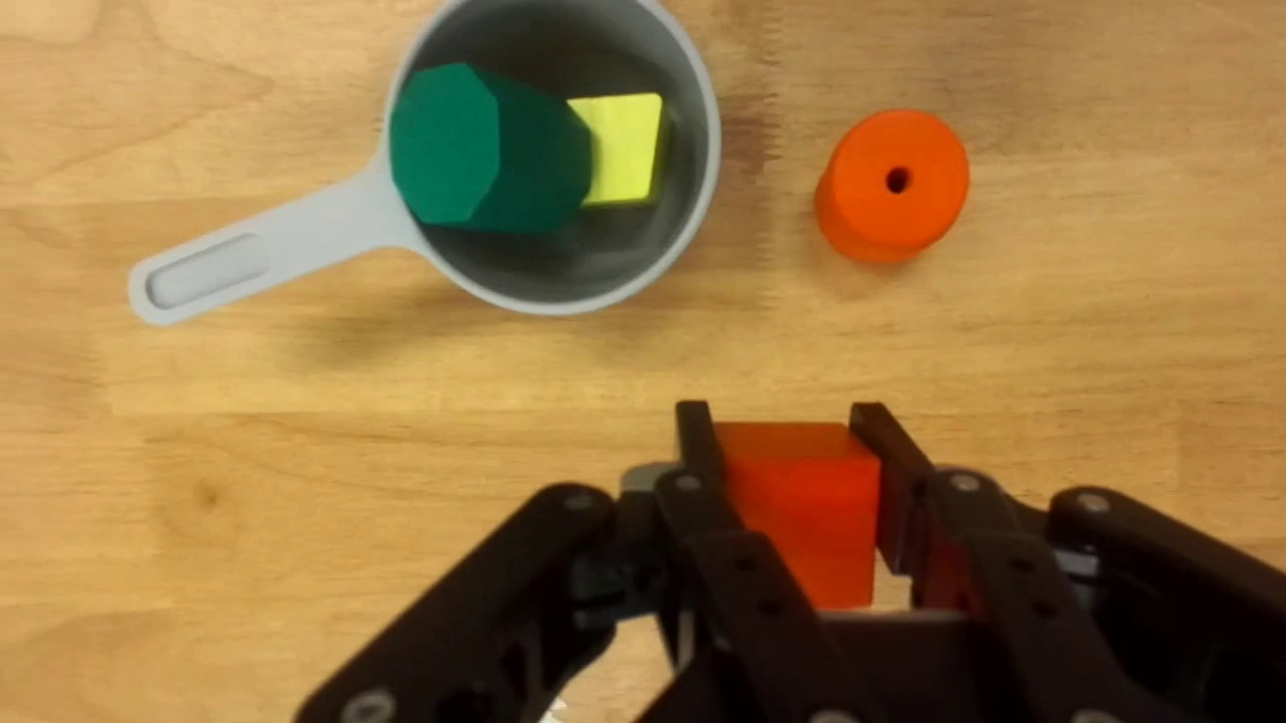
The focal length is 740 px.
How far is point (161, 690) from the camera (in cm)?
29.0
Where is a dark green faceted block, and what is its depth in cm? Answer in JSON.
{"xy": [491, 152], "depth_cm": 17.2}
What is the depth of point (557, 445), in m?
0.26
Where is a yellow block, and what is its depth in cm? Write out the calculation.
Position in the image: (624, 152)
Endpoints: (614, 96), (622, 202)
Size in pixels = √((622 - 614)² + (202 - 96)²) = 106 px
Actual size ≈ 2.9 cm
Distance from the camera = focal length × actual size / size in pixels = 740 × 2.9 / 106 = 20.2 cm
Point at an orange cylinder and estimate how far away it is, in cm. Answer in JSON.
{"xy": [895, 186], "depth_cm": 20.5}
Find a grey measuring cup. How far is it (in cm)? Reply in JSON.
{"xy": [323, 227], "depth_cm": 19.5}
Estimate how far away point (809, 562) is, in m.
0.15
